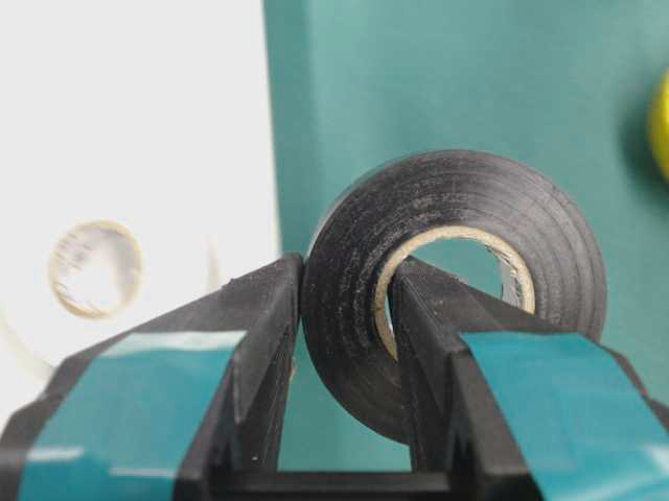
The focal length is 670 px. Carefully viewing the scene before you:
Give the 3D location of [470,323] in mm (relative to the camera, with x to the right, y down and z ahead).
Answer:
(21, 11, 97)

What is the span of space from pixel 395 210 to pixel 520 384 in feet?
0.215

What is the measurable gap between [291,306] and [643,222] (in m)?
0.171

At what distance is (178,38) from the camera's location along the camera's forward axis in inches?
10.83

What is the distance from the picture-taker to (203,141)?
267mm

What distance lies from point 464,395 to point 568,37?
0.223m

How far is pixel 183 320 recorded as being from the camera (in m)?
0.104

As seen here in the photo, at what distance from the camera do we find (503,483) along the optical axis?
0.065 metres

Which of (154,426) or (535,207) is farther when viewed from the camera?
(535,207)

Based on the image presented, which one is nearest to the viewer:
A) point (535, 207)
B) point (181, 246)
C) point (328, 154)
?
point (535, 207)

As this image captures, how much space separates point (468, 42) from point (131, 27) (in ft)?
0.457

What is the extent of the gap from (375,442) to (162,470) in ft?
0.606

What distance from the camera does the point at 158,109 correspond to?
27.1 cm

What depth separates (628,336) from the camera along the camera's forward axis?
23.9 centimetres

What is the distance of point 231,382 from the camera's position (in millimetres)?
82

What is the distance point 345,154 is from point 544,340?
18.2 centimetres

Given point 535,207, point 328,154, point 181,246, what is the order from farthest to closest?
1. point 328,154
2. point 181,246
3. point 535,207

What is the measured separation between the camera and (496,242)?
138 mm

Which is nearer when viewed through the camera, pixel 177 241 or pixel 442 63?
pixel 177 241

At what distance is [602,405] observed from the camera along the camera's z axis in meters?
0.073

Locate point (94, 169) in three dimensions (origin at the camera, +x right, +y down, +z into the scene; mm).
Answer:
(-85, -28, 246)

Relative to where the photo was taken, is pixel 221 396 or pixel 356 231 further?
pixel 356 231

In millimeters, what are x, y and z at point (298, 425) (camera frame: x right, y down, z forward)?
(-9, 66, 244)
